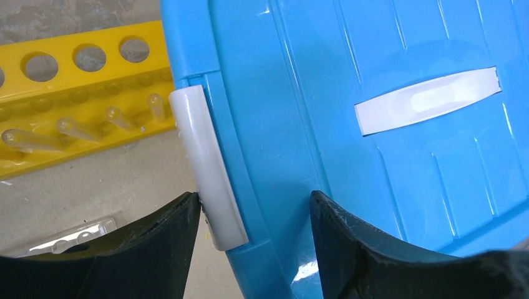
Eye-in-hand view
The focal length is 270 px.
For someone facing the camera, would it be right to tell them the translucent peg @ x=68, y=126 is on their left compared to the white side latch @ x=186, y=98?

No

A robot computes the horizontal offset from the white side latch to the translucent peg in image pixels, with x increasing rightward. Is that offset negative or positive?

Negative

